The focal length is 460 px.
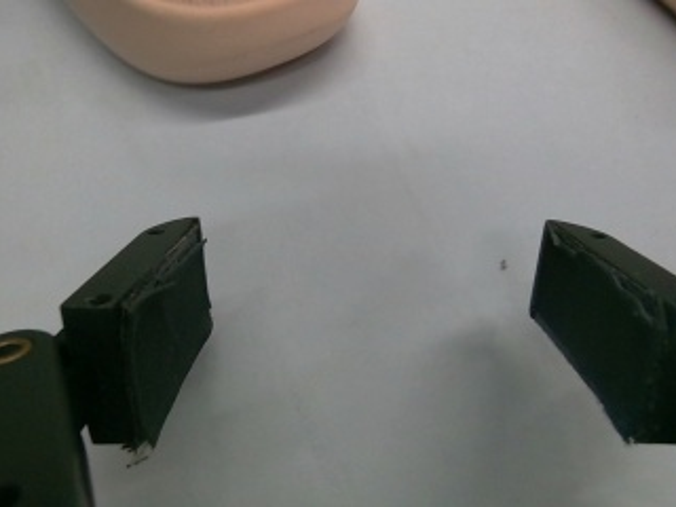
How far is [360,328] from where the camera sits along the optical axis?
12.2 centimetres

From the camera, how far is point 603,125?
163mm

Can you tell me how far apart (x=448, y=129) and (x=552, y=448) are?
10.3cm

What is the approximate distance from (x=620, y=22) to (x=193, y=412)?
22.3 centimetres

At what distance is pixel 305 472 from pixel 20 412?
0.218 ft

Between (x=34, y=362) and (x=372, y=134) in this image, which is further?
(x=372, y=134)

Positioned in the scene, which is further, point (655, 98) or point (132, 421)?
point (655, 98)

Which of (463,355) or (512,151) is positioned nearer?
(463,355)

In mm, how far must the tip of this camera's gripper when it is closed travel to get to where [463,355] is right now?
31

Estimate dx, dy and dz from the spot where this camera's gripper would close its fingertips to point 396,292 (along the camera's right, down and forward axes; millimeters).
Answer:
(5, 4, 15)

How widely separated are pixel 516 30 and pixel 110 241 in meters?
0.172

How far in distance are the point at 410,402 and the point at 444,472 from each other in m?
0.017

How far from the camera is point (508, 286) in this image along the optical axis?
0.130m

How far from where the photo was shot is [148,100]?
0.513ft

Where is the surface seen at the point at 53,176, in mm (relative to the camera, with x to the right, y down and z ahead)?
(-87, -24, 140)

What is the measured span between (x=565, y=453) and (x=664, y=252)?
0.072m

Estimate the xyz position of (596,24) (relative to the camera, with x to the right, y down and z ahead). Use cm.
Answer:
(10.9, -9.7, 19.0)

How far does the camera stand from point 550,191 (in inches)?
5.78

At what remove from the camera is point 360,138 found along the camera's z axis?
0.153 metres

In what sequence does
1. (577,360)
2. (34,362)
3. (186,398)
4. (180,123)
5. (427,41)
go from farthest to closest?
(427,41)
(180,123)
(186,398)
(577,360)
(34,362)

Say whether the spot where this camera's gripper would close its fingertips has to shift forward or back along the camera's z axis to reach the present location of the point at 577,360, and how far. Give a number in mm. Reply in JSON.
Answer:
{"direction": "back", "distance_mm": 25}

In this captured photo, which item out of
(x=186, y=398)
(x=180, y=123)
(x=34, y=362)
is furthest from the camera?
(x=180, y=123)

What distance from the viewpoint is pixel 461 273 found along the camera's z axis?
0.431ft

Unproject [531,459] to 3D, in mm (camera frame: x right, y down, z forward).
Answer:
(46, 49, 108)

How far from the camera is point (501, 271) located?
0.433 ft

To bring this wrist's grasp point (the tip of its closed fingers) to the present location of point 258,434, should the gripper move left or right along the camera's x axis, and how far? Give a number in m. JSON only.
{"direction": "left", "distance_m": 0.030}

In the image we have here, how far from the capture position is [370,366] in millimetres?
118
